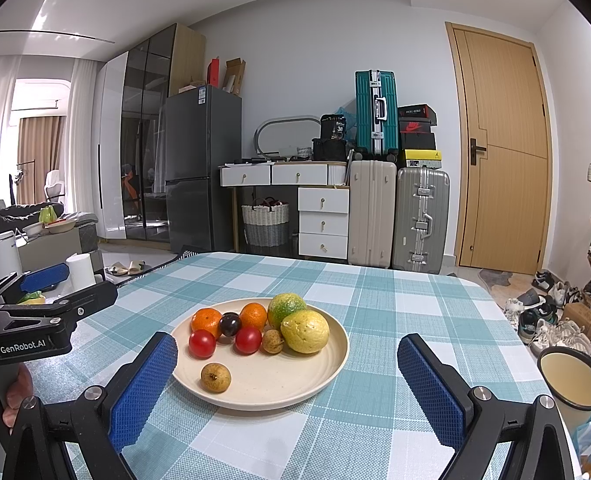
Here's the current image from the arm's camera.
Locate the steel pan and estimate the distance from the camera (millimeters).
No steel pan in view, so I can't say.
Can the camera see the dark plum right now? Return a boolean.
True
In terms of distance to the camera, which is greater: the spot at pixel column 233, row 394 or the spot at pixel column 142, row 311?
The spot at pixel column 142, row 311.
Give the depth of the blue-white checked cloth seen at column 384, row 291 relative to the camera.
414 millimetres.
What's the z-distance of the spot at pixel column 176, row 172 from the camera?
1911 millimetres.
